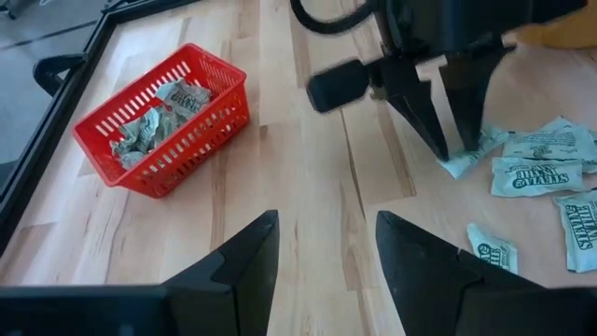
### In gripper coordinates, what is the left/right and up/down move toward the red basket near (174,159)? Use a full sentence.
Move the gripper 0.125 metres to the left and 0.028 metres down.

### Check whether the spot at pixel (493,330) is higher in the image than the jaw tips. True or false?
False.

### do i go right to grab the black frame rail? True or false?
false

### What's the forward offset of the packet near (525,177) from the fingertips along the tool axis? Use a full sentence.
The forward distance from the fingertips along the approach axis to the packet near (525,177) is 0.106 metres.

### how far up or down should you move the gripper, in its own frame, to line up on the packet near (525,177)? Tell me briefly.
Go 0.023 metres down.

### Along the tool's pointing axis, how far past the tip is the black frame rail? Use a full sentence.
Ignoring sideways offset, the black frame rail is ahead of the fingertips along the tool axis by 0.237 metres.

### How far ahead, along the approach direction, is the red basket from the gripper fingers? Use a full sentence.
Measured along the approach axis, the fingertips are short of the red basket by 0.163 metres.

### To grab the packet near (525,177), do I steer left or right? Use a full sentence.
With the gripper as reference, the packet near (525,177) sits to the right.

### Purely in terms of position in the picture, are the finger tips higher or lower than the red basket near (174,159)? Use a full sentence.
In the picture, the finger tips appear lower than the red basket near (174,159).

